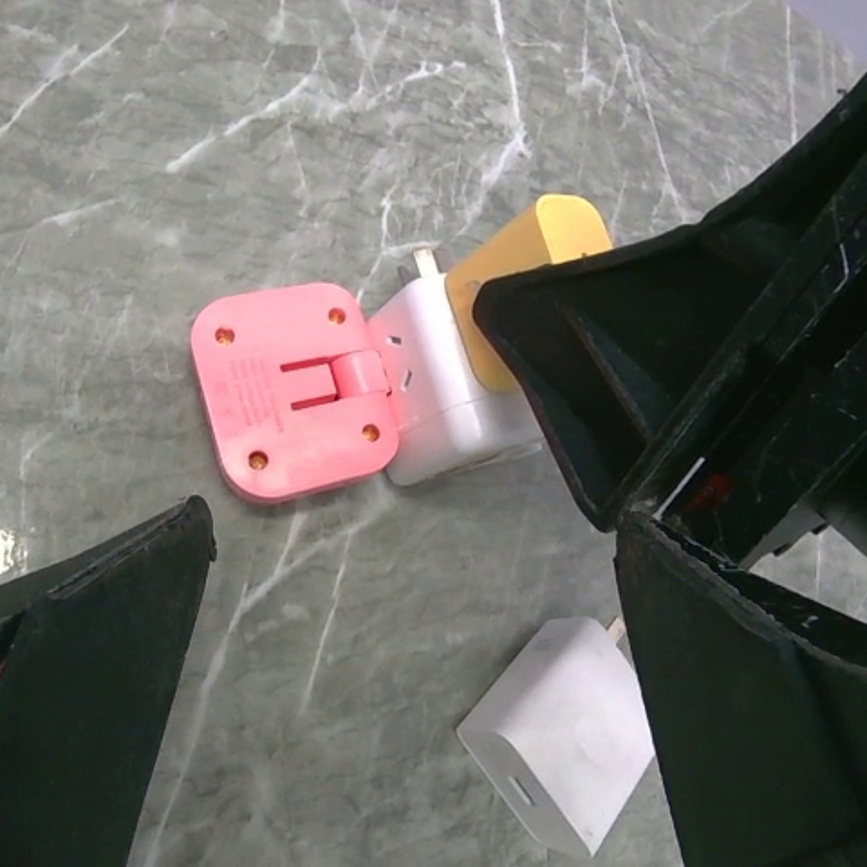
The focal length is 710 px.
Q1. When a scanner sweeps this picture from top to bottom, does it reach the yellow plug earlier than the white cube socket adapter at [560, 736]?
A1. yes

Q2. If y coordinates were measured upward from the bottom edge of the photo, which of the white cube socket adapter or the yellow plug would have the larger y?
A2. the yellow plug

